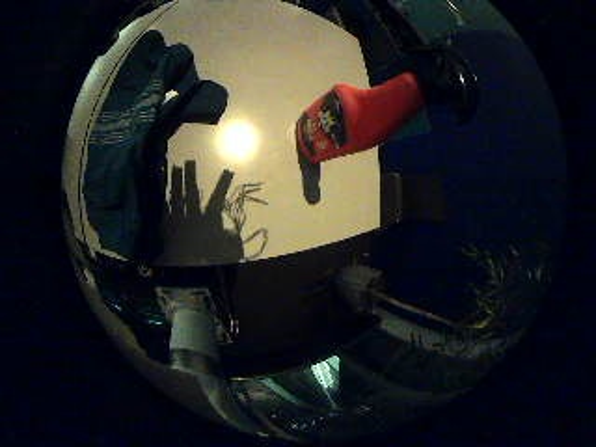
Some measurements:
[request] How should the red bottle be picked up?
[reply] Grip it gently around its body.
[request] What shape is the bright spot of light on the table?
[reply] The bright spot is round.
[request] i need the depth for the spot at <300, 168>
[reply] 271 millimetres.
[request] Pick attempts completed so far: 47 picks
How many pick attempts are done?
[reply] 47 picks
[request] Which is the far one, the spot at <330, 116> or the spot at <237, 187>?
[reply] The spot at <237, 187>.
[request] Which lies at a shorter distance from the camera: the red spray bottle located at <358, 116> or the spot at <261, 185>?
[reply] The red spray bottle located at <358, 116>.
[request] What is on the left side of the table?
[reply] It is a dark blue cloth or garment with light stripes.
